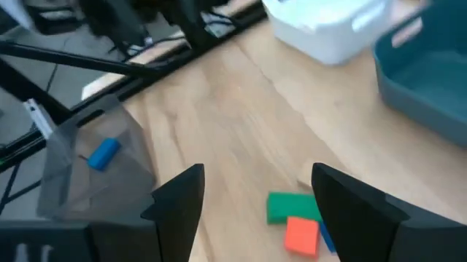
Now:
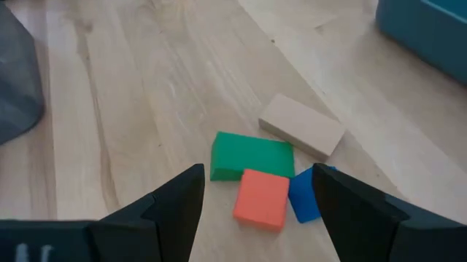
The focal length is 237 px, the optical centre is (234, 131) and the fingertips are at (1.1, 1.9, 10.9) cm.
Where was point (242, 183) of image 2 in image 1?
[288, 225]
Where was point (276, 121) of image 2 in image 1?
[307, 179]
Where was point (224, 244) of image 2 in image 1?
out of view
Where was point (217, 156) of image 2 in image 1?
[270, 207]
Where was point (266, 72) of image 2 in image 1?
[299, 141]
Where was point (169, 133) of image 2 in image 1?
[236, 192]
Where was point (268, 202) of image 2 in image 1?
[305, 238]
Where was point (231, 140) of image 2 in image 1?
[278, 196]
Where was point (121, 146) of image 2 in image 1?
[207, 203]
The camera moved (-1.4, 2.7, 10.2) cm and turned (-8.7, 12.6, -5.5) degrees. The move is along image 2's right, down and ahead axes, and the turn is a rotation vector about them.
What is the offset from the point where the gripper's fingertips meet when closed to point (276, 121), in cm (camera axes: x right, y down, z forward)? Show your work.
Match in image 1: (307, 179)
Lens distortion: small
With the camera's turn undone = (307, 179) rotated by (8.7, -12.6, 5.5) degrees = (249, 145)
Shift in x = 249 − 276 = -27 px
Pixels from centre = 249 − 234 = 15 px
Depth = (focal length × move right − pixels from centre × move ahead) / shift = (237 × (-1.4) − 15 × 10.2) / (-27) = (-331.8 − 153) / (-27) = -484.8 / (-27) = 18.0 cm
Right of the camera = (x − centre x) × depth / focal length = (276 − 234) × 18.0 / 237 = 3.2 cm
Down from the camera = (y − centre y) × depth / focal length = (121 − 131) × 18.0 / 237 = -0.8 cm
Offset = (right, down, depth) − fingertips = (3.2, -0.8, 18.0) − (1.1, 1.9, 10.9) = (2.1, -2.7, 7.1) cm
If I closed now, would that point be between the fingertips? no
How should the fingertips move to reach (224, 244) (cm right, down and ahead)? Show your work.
Match in image 1: out of view, so can't triangulate
Estimated depth ≈ 15.9 cm
Right of the camera = (x − centre x) × depth / focal length = (224 − 234) × 15.9 / 237 = -0.7 cm
Down from the camera = (y − centre y) × depth / focal length = (244 − 131) × 15.9 / 237 = 7.6 cm
Offset = (right, down, depth) − fingertips = (-0.7, 7.6, 15.9) − (1.1, 1.9, 10.9) = (-1.8, 5.7, 5.0) cm
If I closed now, would that point be between the fingertips? no
